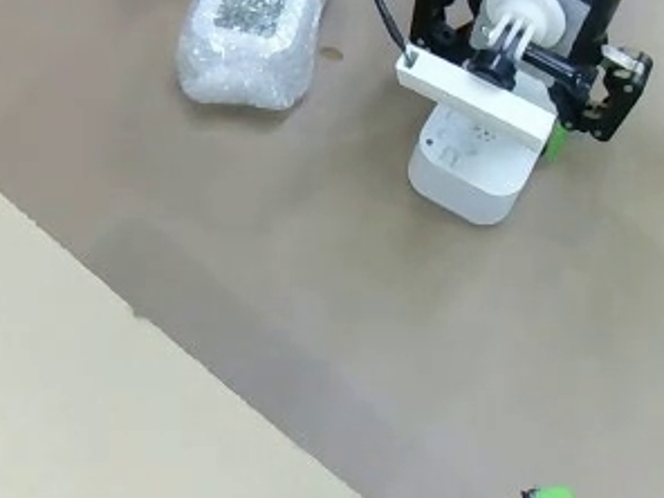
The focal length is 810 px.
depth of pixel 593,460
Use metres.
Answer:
0.47
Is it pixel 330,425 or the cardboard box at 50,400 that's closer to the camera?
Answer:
cardboard box at 50,400
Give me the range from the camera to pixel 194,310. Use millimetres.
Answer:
486
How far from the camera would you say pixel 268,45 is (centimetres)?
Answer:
50
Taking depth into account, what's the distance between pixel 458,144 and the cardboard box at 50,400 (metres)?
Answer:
0.28
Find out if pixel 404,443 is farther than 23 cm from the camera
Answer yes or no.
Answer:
Yes
